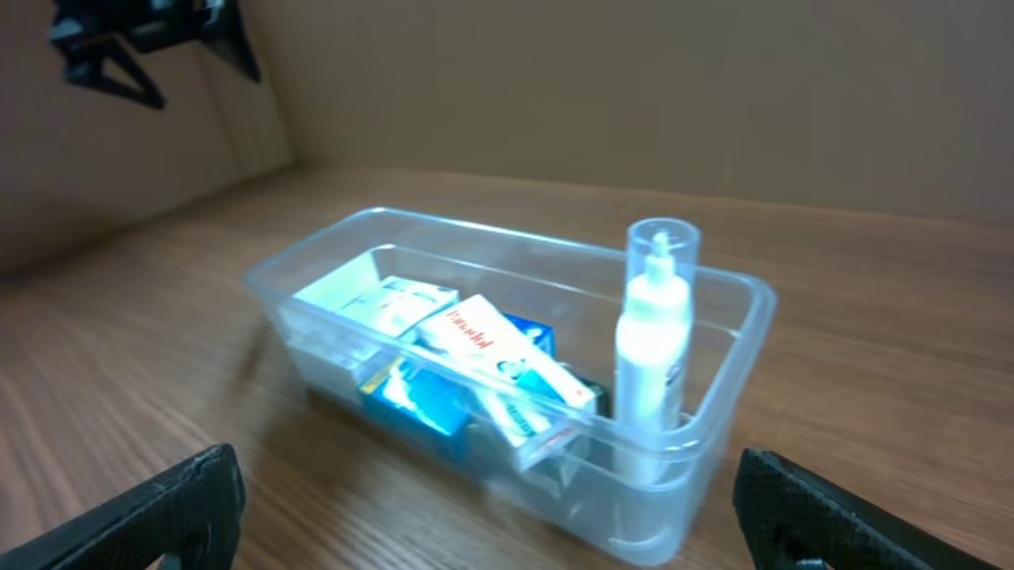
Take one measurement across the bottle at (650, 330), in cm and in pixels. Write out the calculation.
Real size: about 3.5 cm
Edges: (617, 326), (691, 335)
Size in pixels = sqrt((691 - 617)^2 + (335 - 326)^2) = 75 px
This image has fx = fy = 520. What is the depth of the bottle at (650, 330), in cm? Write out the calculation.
Depth = focal length * real size / size in pixels = 520 * 3.5 / 75 = 24.3 cm
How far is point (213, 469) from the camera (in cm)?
8.4
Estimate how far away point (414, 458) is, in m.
0.317
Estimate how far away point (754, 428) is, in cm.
30.4
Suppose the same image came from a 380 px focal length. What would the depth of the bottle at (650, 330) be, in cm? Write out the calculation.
Depth = focal length * real size / size in pixels = 380 * 3.5 / 75 = 17.7 cm
